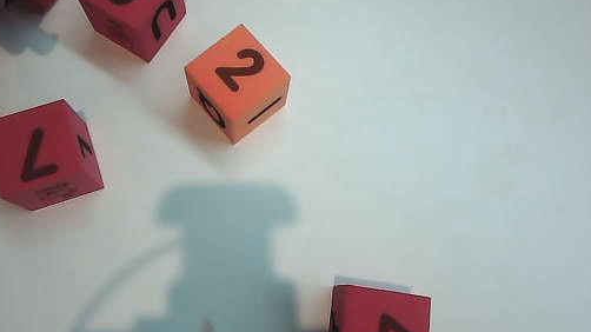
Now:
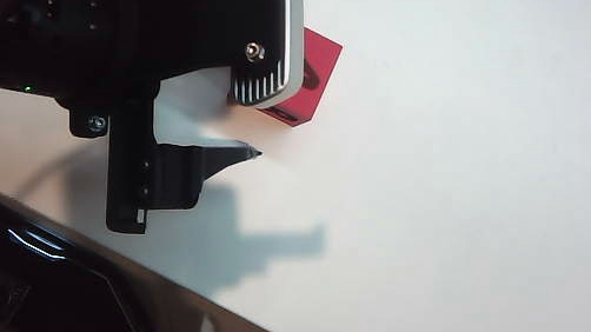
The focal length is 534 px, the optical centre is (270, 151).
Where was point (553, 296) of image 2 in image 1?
out of view
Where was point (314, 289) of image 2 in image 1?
out of view
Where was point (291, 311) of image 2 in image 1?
out of view
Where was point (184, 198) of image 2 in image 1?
out of view
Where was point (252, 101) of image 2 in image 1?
moved
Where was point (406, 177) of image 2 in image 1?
out of view
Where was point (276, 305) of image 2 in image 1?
out of view
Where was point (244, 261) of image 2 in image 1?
out of view
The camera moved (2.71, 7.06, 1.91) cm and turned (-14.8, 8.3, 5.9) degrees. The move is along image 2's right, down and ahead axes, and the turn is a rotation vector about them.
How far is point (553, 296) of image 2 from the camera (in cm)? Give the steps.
Same point in image 1: out of view, so can't triangulate
Depth by eye ≈ 39.7 cm
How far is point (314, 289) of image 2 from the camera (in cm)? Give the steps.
Same point in image 1: out of view, so can't triangulate
Depth by eye ≈ 36.6 cm
